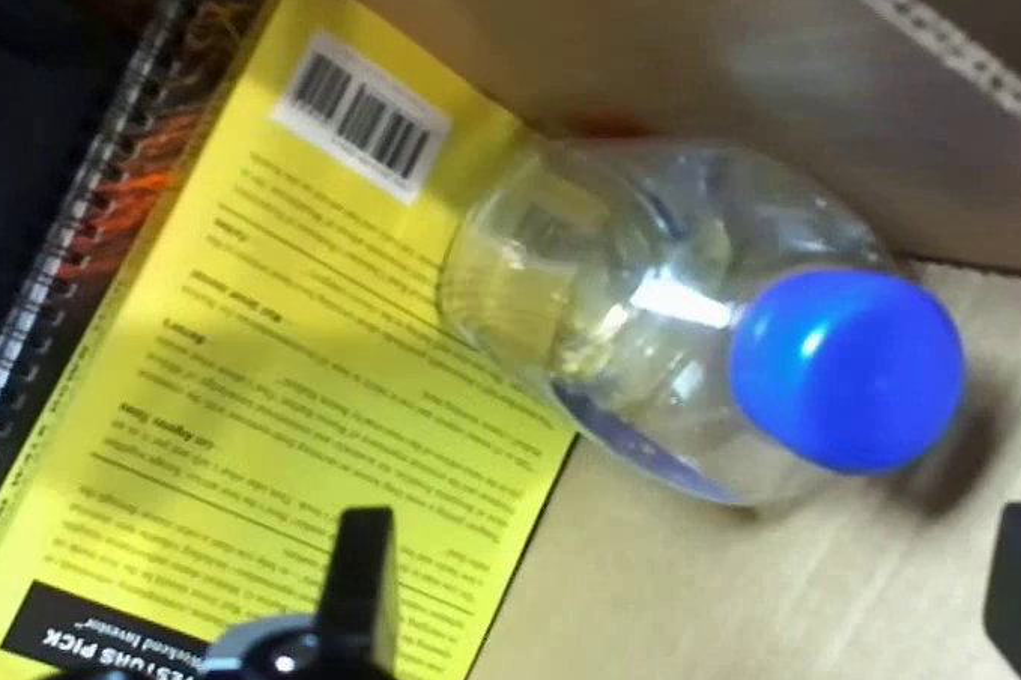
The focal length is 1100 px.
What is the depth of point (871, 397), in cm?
18.0
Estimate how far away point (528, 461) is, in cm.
34.3
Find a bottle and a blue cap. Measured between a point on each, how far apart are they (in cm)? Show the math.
Bottle: pixel (687, 336), depth ≈ 21.7 cm
Blue cap: pixel (848, 370), depth ≈ 17.8 cm
Gap in the image plane ≈ 2.1 cm
Depth gap = 21.7 - 17.8 = 3.9 cm
Total distance = √(gap in the image plane² + depth gap²) = √(2.1² + 3.9²) = 4.4 cm
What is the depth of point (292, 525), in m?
0.319
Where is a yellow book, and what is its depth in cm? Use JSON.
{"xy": [278, 396], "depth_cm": 31.3}
